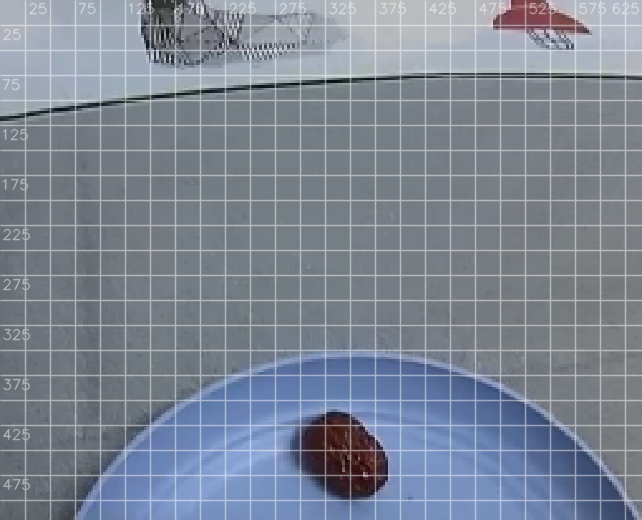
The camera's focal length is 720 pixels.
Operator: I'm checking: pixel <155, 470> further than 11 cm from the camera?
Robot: Yes.
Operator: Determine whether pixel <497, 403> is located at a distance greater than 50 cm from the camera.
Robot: No.
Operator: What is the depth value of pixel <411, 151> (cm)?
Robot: 37.5
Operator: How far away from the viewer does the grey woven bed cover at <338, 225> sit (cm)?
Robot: 33.1
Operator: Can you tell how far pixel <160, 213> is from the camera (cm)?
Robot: 32.5
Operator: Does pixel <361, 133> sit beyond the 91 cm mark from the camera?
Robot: No.
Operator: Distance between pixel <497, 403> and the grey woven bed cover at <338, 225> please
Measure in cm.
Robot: 12.0
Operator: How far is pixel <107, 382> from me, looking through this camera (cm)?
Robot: 26.1
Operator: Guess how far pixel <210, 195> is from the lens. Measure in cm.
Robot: 33.6
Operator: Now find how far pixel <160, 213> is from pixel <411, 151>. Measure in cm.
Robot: 13.6
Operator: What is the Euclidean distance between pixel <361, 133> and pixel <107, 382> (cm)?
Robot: 19.4
